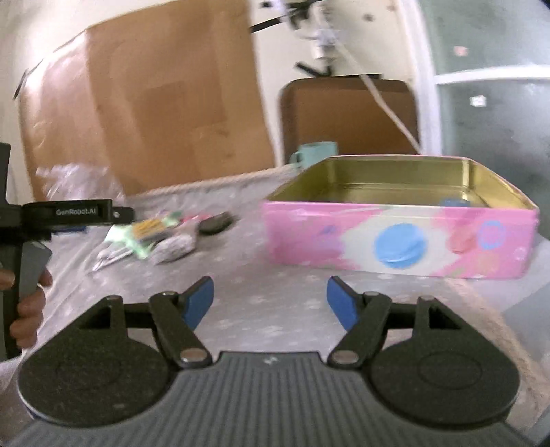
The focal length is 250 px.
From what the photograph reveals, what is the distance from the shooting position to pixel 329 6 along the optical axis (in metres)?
0.397

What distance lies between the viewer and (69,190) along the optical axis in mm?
469

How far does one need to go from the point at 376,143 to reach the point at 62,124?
776mm

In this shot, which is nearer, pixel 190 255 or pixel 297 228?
pixel 297 228

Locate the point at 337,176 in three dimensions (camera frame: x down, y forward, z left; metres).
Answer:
(-0.083, 0.471, -0.129)

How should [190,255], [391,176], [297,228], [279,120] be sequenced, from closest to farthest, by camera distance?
[297,228] < [190,255] < [391,176] < [279,120]

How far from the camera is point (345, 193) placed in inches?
17.89

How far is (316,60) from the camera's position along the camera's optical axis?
47.7cm

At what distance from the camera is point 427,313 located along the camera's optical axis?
7.1 centimetres

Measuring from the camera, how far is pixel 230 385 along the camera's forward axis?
46 mm

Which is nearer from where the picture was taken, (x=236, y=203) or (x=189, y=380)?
(x=189, y=380)

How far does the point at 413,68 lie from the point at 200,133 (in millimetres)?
549

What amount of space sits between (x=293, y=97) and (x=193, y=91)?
8.39 inches

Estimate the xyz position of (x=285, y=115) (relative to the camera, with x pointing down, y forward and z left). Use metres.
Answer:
(-0.221, 0.504, -0.033)

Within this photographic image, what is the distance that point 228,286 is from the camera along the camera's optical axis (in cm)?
24.9

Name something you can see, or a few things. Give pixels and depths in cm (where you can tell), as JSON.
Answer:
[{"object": "open pink tin", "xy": [398, 241], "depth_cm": 18.1}, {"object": "teal mug", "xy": [314, 153], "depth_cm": 49.1}, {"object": "crumpled clear plastic bag", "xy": [79, 186]}]

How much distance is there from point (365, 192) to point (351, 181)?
3.5 centimetres

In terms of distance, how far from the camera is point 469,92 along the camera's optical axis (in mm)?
355
